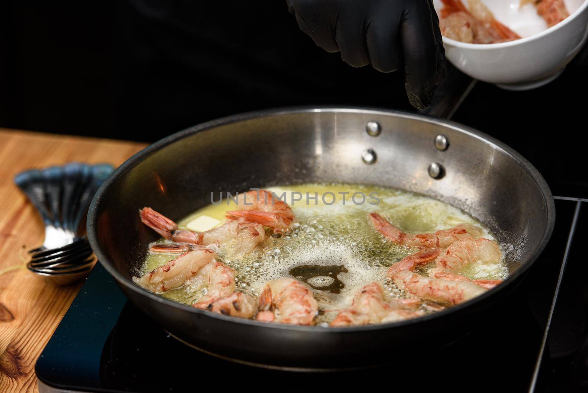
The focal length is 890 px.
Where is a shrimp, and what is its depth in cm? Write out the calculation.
Location: (207, 237)
Endpoints: (142, 221), (264, 237)
Span in pixels = sqrt((264 - 142)^2 + (237 - 221)^2) = 123 px
Physical span ≈ 7.3 cm
Distance from the camera = focal length * physical span / span in pixels = 890 * 7.3 / 123 = 52.8 cm
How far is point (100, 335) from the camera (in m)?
0.457
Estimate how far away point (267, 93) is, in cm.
70.5
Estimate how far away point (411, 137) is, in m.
0.571
